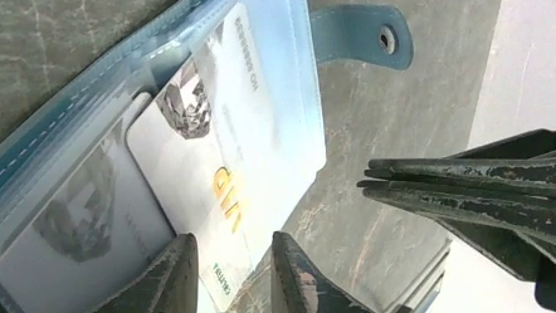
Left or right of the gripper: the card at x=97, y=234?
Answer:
The card at x=97, y=234? left.
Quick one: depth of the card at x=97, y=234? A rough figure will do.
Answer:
It's roughly 12 centimetres from the lens.
